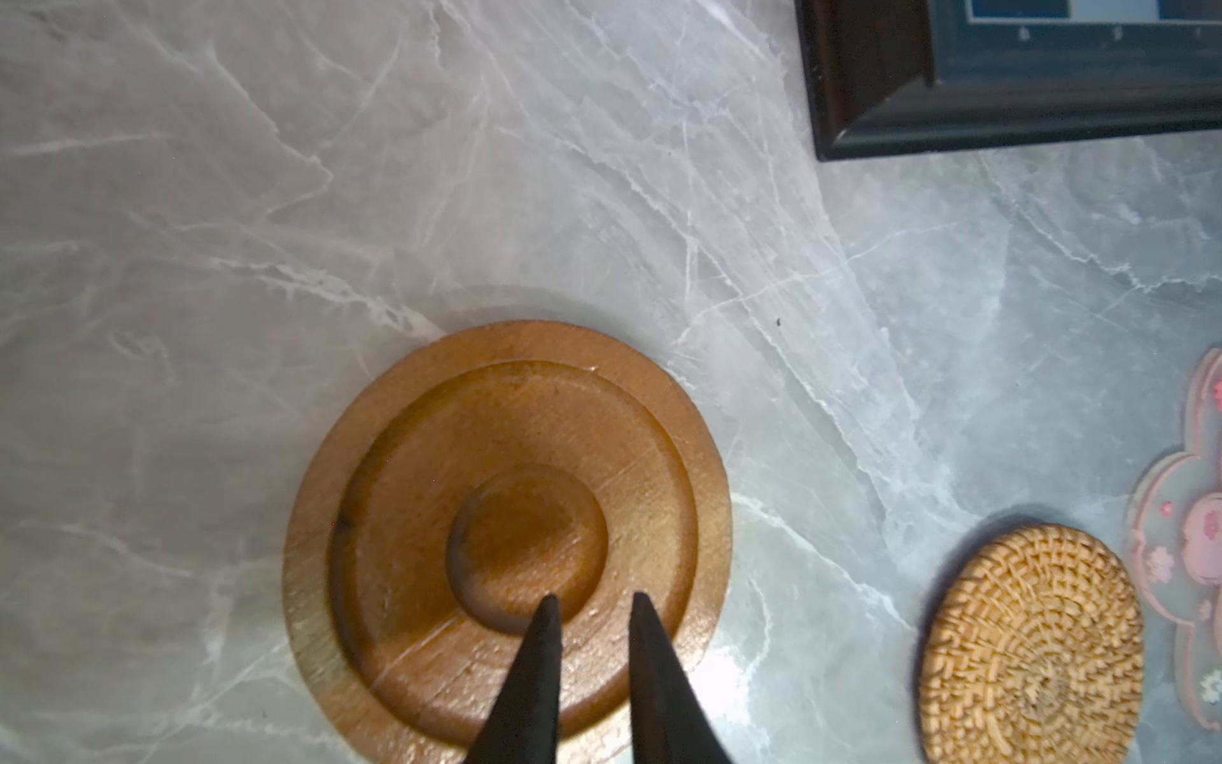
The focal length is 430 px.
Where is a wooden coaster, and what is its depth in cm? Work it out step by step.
Pixel: (505, 535)
Edge pixels: (286, 543), (730, 540)
Size in the image = sqrt((730 - 286)^2 + (543 - 540)^2) = 444 px
True size: about 10.9 cm
Distance from the camera = focal length * true size / size in the image = 430 * 10.9 / 444 = 10.6 cm
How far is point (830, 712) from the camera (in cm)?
14.0
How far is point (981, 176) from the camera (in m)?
0.155
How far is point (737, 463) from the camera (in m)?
0.132
